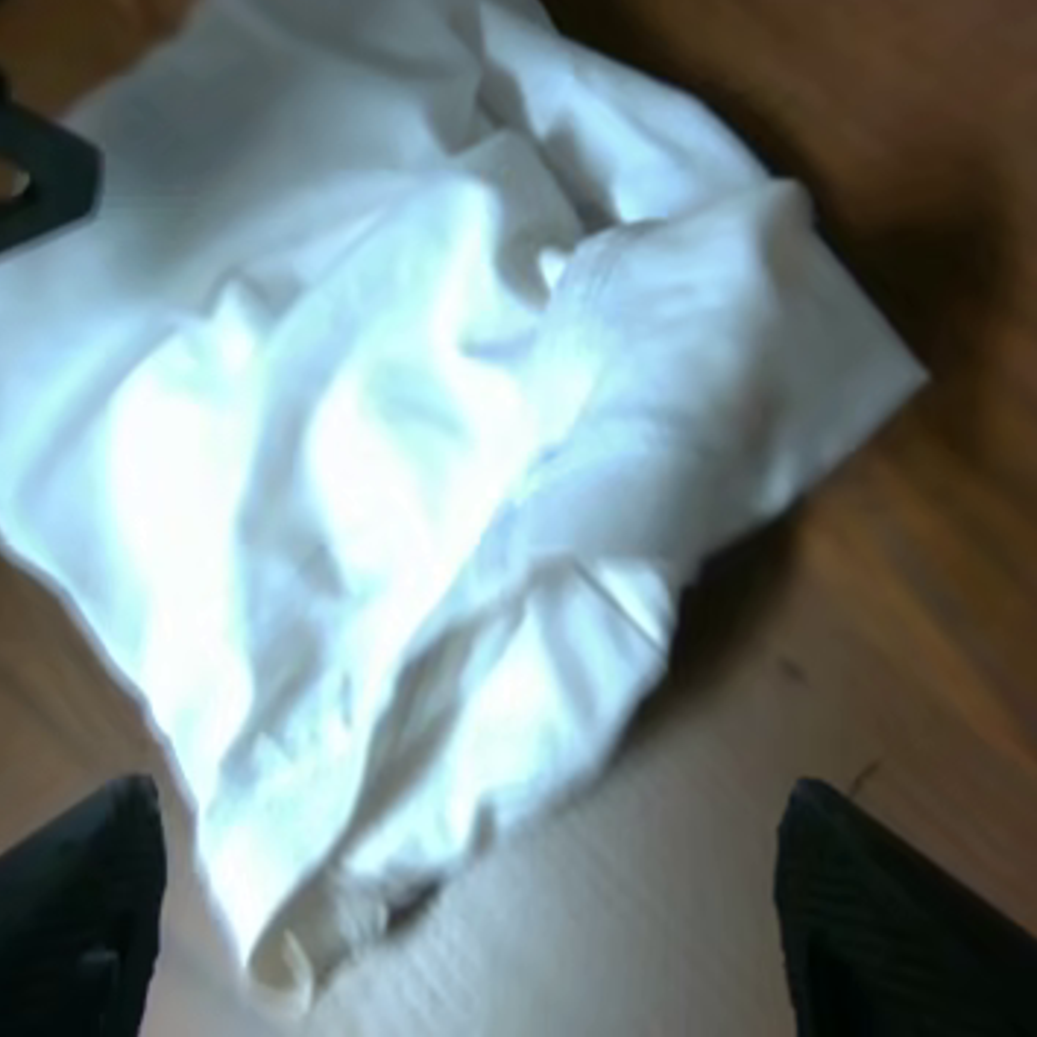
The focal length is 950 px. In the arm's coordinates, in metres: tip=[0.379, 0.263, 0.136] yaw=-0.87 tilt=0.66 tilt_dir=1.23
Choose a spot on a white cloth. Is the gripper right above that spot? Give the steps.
White cloth: at (452, 347)
Going straight down, the gripper lands at: (690, 724)
Gap right in the picture ≈ -0.049 m
Gap up in the picture ≈ 0.090 m
Picture right, in the arm's axes = (cos(yaw), sin(yaw)) = (cos(-0.87), sin(-0.87)) = (0.645, -0.764)
Picture up, in the arm's axes = (-sin(yaw), cos(yaw)) = (0.764, 0.645)
Move = gap right · picture right + gap up · picture up = -0.049 · (0.645, -0.764) + 0.090 · (0.764, 0.645) = (0.037, 0.095) m
Target = tip + move = (0.379, 0.263) + (0.037, 0.095) = (0.416, 0.358) m
Length of the move = √(0.037² + 0.095²) = 0.102 m
Lined up (within 0.02 m)? 0.102 ≥ 0.02, so no
